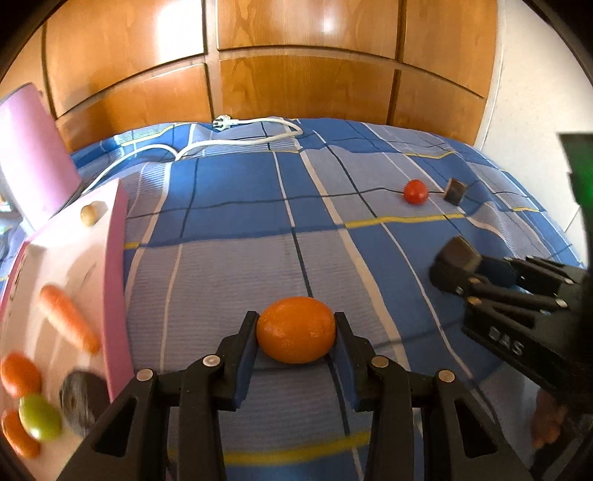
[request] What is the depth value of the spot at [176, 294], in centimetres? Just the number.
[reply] 13.9
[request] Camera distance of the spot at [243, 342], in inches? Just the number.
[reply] 3.4
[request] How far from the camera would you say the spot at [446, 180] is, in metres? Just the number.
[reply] 0.276
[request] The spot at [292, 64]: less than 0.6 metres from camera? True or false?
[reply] true
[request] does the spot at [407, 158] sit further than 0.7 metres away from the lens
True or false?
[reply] false
